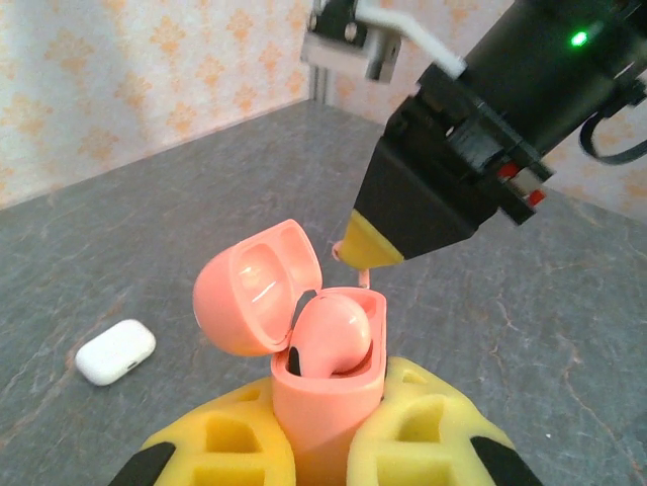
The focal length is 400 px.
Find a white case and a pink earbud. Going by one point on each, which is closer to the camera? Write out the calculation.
White case: at (122, 346), depth: about 33.8 cm
Pink earbud: at (331, 334), depth: about 7.2 cm
Depths: 7.2 < 33.8
Closer: pink earbud
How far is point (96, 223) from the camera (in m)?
0.491
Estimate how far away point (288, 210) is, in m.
0.542
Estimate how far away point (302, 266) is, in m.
0.111
